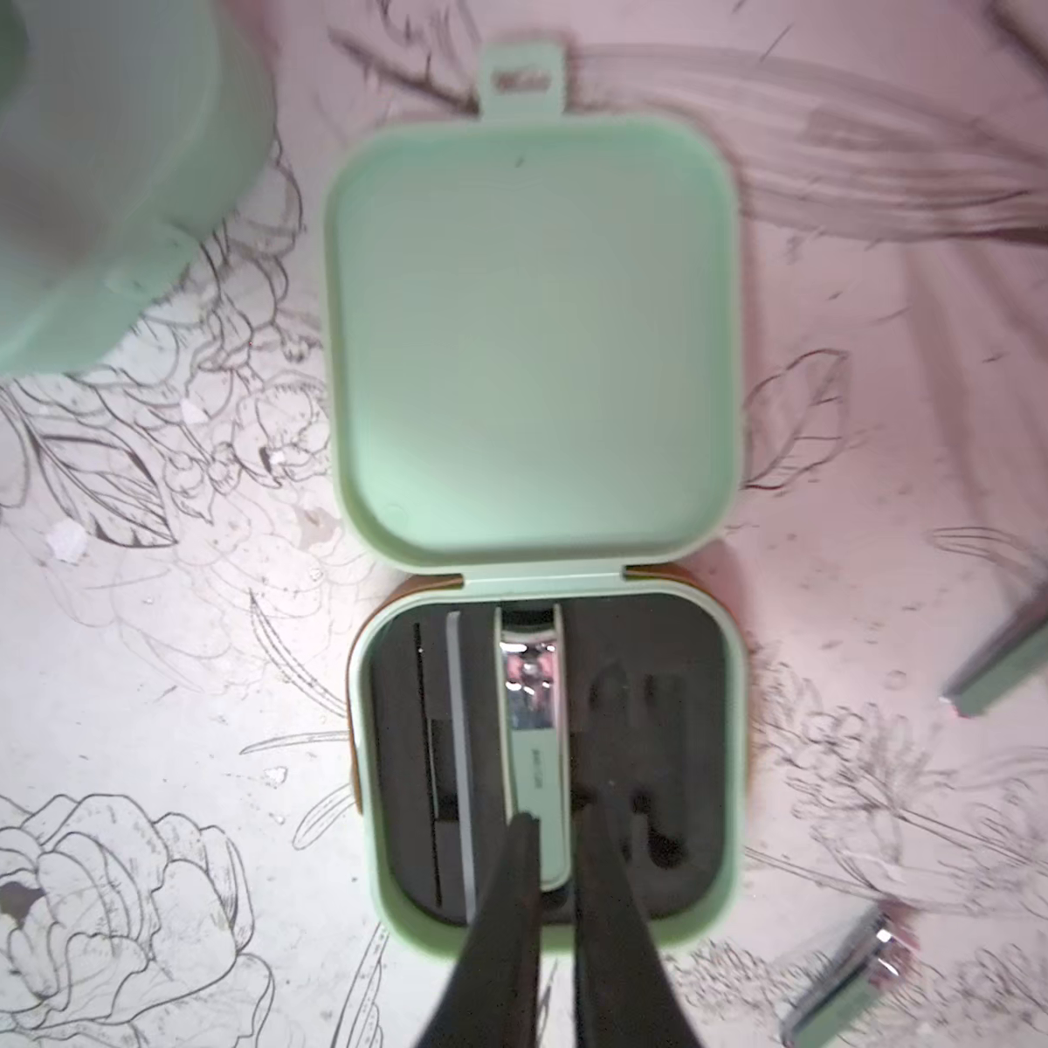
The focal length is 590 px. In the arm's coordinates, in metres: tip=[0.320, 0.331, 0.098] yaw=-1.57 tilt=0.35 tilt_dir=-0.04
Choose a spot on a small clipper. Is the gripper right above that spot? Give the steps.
Small clipper: pixel (532, 630)
Spot straight below the gripper: (558, 686)
Gap right in the picture ≈ -0.007 m
Gap up in the picture ≈ 0.013 m
Picture right, in the arm's axes = (cos(yaw), sin(yaw)) = (cos(-1.57), sin(-1.57)) = (0.001, -1.000)
Picture up, in the arm's axes = (-sin(yaw), cos(yaw)) = (1.000, 0.001)
Move = gap right * picture right + gap up * picture up = -0.007 * (0.001, -1.000) + 0.013 * (1.000, 0.001) = (0.013, 0.007) m
Goal = tip + move = (0.320, 0.331) + (0.013, 0.007) = (0.333, 0.338) m
Distance to move = sqrt(0.013^2 + 0.007^2) = 0.015 m
Lined up (within 0.02 m)? 0.015 < 0.02, so yes
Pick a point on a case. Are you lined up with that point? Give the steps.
Case: pixel (532, 237)
Spot straight below the gripper: (558, 686)
Gap right in the picture ≈ -0.008 m
Gap up in the picture ≈ 0.111 m
Picture right, in the arm's axes = (cos(yaw), sin(yaw)) = (cos(-1.57), sin(-1.57)) = (0.001, -1.000)
Picture up, in the arm's axes = (-sin(yaw), cos(yaw)) = (1.000, 0.001)
Move = gap right * picture right + gap up * picture up = -0.008 * (0.001, -1.000) + 0.111 * (1.000, 0.001) = (0.111, 0.008) m
Goal = tip + move = (0.320, 0.331) + (0.111, 0.008) = (0.431, 0.339) m
Distance to move = sqrt(0.111^2 + 0.008^2) = 0.111 m
Lined up (within 0.02 m)? 0.111 >= 0.02, so no
